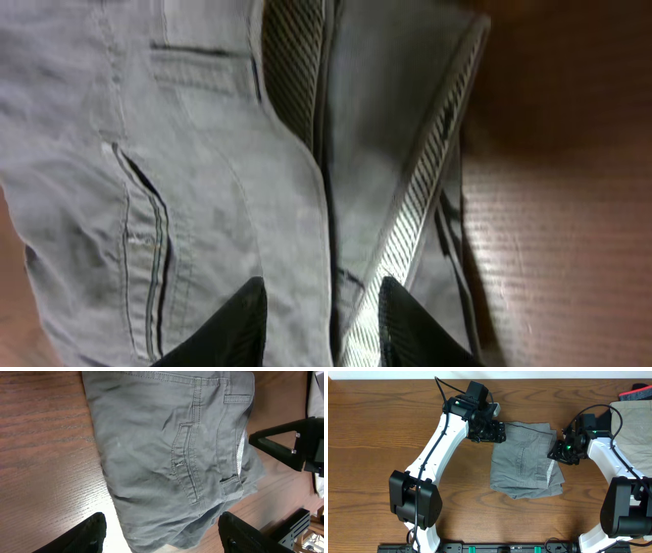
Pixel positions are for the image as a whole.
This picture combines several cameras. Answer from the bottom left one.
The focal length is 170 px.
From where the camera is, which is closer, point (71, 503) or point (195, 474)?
point (71, 503)

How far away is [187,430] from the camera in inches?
9.87

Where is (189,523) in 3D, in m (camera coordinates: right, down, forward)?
(0.044, 0.103, 0.281)

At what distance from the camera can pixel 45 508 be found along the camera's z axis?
0.676 ft

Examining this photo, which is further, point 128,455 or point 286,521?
point 286,521

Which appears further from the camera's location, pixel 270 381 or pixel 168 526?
pixel 270 381

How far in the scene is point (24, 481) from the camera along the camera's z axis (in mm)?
191

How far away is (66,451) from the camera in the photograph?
20.5 cm

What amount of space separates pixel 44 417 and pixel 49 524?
135mm

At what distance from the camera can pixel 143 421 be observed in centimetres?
22.3

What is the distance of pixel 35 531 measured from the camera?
206mm

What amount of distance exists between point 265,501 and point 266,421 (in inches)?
7.97

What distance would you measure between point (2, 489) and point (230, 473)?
33.5 cm

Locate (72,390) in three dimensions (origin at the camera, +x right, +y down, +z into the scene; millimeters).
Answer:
(-108, -87, 195)

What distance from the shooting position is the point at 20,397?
176mm

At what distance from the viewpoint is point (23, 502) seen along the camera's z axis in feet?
0.640

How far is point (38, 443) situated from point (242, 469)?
0.342m
